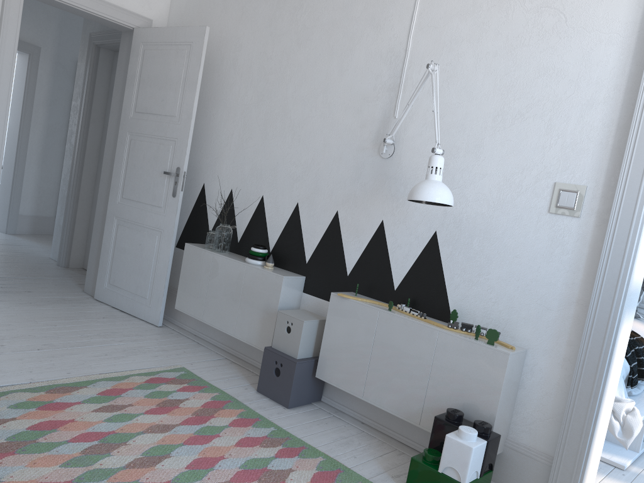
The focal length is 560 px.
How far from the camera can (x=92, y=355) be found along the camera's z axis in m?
3.11

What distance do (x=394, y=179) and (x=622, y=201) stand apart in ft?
3.57

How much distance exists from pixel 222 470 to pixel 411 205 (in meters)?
1.49

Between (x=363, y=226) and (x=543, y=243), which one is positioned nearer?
(x=543, y=243)

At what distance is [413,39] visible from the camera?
282cm

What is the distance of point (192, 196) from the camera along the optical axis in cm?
401

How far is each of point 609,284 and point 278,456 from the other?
1482mm

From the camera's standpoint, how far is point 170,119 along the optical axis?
3.86m

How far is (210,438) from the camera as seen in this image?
236 centimetres

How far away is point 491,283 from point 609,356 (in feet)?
1.82

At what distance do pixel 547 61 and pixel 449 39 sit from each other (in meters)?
0.51

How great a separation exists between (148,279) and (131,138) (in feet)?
3.45

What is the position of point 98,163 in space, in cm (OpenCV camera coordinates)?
(-210, -77, 524)

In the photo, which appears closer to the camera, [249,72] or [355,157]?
[355,157]

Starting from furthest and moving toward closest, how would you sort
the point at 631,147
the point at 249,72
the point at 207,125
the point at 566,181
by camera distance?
1. the point at 207,125
2. the point at 249,72
3. the point at 566,181
4. the point at 631,147

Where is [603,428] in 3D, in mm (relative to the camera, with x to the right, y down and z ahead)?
(1134, 736, 2248)

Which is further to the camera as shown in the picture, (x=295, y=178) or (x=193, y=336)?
(x=193, y=336)

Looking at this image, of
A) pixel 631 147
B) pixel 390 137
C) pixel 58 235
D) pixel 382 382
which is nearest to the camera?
pixel 631 147

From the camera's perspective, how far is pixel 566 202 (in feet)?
7.45

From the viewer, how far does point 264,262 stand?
3342 mm

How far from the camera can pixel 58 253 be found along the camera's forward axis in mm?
5274

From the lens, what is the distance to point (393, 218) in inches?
112

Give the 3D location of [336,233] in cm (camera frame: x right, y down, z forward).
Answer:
(8, -7, 309)
